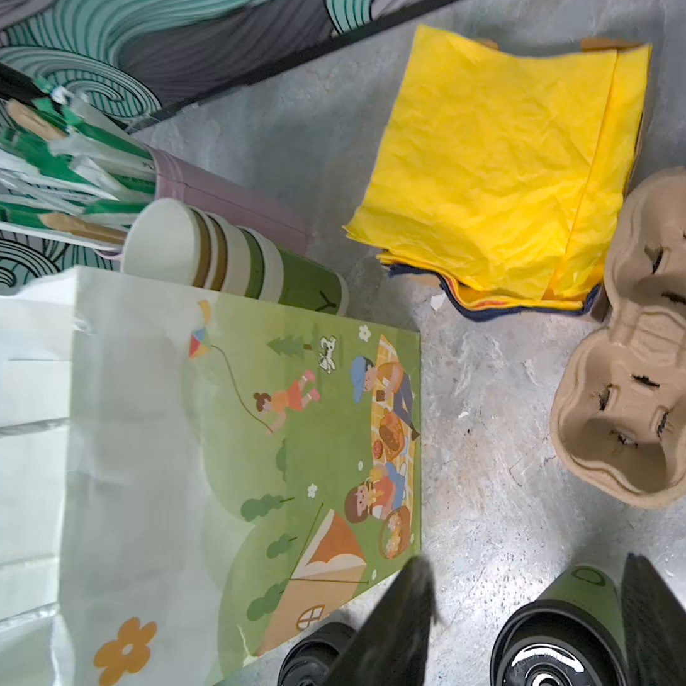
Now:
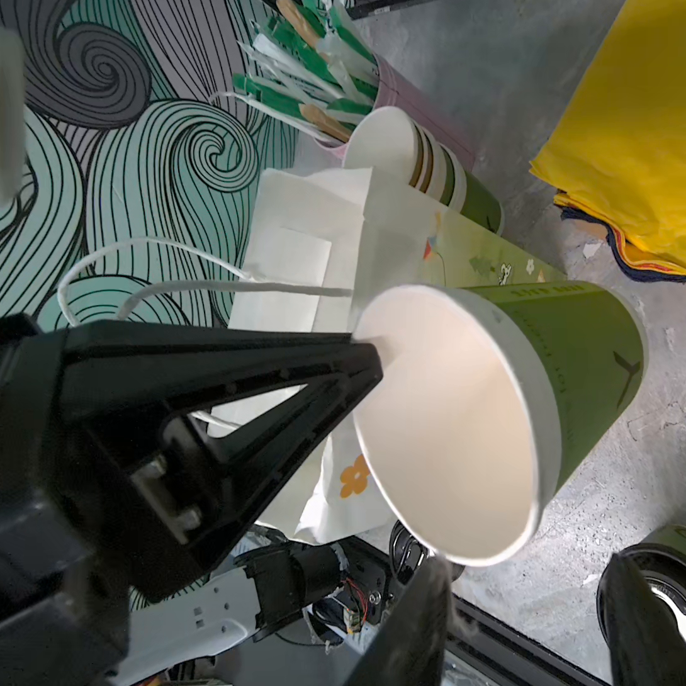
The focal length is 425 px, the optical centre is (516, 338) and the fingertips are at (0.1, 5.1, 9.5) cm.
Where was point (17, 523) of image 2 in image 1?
out of view
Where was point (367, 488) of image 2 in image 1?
[153, 657]
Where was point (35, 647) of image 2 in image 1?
out of view
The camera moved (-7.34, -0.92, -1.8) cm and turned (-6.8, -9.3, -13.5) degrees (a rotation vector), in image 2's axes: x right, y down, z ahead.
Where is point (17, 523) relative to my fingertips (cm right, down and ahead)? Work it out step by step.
In image 1: out of view, so can't triangulate
Depth by eye ≈ 7.6 cm
Right of the camera ≈ -9.0 cm
Down from the camera ≈ 3.1 cm
From the fingertips = (right, down, depth) − fingertips = (-9.0, 3.1, 7.6) − (0.1, 5.1, 9.5) = (-9.1, -2.0, -1.9) cm
Between the fingers? no
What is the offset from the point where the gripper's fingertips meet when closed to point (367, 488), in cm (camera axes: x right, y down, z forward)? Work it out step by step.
In image 1: (153, 657)
Lens distortion: small
Corrected for the turn = (153, 657) rotated by (6.8, 9.3, 13.5) degrees = (230, 486)
Parallax in x = 230 − 367 = -137 px
Pixels from centre = 230 − 516 = -286 px
Depth = (focal length × move right − pixels from centre × move ahead) ÷ parallax = (425 × (-7.34) − (-286) × (-1.8)) ÷ (-137) = (-3119.5 − 514.8) ÷ (-137) = -3634.3 ÷ (-137) = 26.5 cm
Right of the camera ≈ -9.4 cm
Down from the camera ≈ 8.7 cm
From the fingertips = (right, down, depth) − fingertips = (-9.4, 8.7, 26.5) − (0.1, 5.1, 9.5) = (-9.5, 3.6, 17.0) cm
Between the fingers? no
